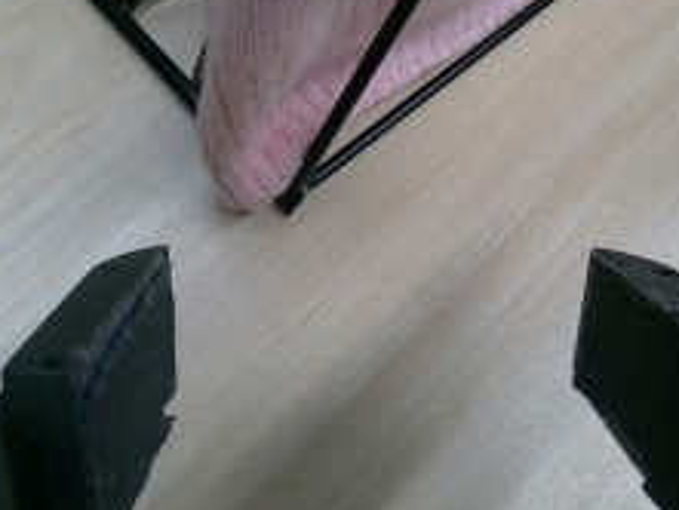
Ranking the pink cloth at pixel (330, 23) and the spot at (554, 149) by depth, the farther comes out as the spot at (554, 149).
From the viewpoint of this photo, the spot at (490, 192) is 15.5 cm away.
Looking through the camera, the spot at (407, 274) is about 14.6 cm away.
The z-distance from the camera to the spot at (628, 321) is 8.9 cm.
